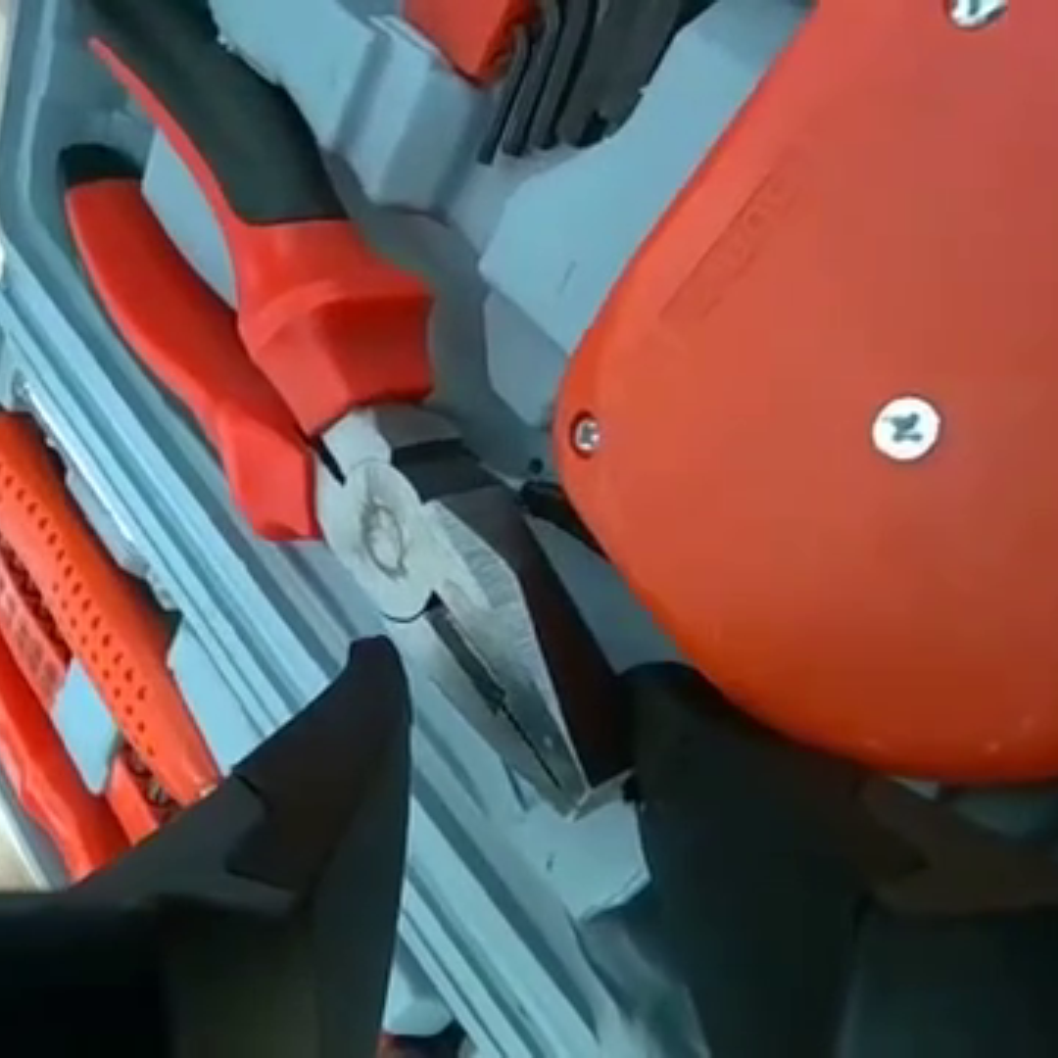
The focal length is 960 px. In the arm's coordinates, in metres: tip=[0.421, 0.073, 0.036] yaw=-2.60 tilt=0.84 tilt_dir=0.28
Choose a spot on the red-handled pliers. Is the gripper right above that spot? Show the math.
Red-handled pliers: at (515, 650)
Going straight down, the gripper lands at: (529, 695)
Offset right in the picture ≈ 0.006 m
Offset up in the picture ≈ 0.008 m
Picture right, in the arm's axes = (cos(yaw), sin(yaw)) = (cos(-2.60), sin(-2.60)) = (-0.857, -0.516)
Picture up, in the arm's axes = (-sin(yaw), cos(yaw)) = (0.516, -0.857)
Move = offset right × picture right + offset up × picture up = 0.006 × (-0.857, -0.516) + 0.008 × (0.516, -0.857) = (-0.001, -0.010) m
Target = tip + move = (0.421, 0.073) + (-0.001, -0.010) = (0.420, 0.063) m
Distance to move = √((-0.001)² + (-0.010)²) = 0.010 m
Lined up (within 0.02 m)? 0.010 < 0.02, so yes
